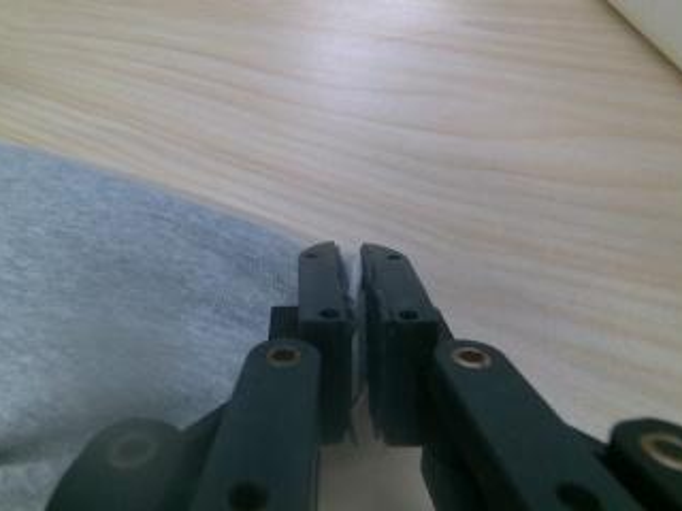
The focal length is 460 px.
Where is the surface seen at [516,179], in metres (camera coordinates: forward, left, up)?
(0.156, -0.057, 0.025)

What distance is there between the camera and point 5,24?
10.72 inches

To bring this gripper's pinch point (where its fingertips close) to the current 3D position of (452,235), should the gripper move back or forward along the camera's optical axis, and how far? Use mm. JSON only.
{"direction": "forward", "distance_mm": 34}

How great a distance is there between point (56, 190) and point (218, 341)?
11.1 cm

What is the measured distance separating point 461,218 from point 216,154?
9.8 centimetres

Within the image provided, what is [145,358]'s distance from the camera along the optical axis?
0.117m

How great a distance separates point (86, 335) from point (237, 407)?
3.47 inches

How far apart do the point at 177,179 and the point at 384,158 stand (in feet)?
0.263

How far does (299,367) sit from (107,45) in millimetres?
247

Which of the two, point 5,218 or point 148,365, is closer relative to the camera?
point 148,365

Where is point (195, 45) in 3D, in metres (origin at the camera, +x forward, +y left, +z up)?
(0.228, 0.074, 0.106)

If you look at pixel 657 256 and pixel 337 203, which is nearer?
pixel 657 256

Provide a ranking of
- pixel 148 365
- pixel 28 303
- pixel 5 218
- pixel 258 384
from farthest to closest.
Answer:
pixel 5 218 → pixel 28 303 → pixel 148 365 → pixel 258 384

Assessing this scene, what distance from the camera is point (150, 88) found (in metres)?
0.214

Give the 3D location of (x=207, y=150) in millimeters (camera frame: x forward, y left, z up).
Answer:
(184, 54, 43)

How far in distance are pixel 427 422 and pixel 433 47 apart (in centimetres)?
17.1

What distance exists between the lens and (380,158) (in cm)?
16.9

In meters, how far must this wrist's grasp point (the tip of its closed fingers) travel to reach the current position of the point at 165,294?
0.058

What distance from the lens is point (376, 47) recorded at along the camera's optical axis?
0.206 meters

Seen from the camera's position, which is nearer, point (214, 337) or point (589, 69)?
point (214, 337)

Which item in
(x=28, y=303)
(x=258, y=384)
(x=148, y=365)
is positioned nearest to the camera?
(x=258, y=384)

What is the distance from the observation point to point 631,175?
15.1cm

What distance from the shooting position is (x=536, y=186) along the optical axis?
153 mm

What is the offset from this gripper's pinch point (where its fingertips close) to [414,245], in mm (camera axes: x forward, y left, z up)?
(34, -22, 9)

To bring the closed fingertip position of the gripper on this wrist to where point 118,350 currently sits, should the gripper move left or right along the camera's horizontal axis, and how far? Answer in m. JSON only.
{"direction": "left", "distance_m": 0.061}

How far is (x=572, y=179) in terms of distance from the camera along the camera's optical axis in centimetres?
15.3

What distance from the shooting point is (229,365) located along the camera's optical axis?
0.369 feet
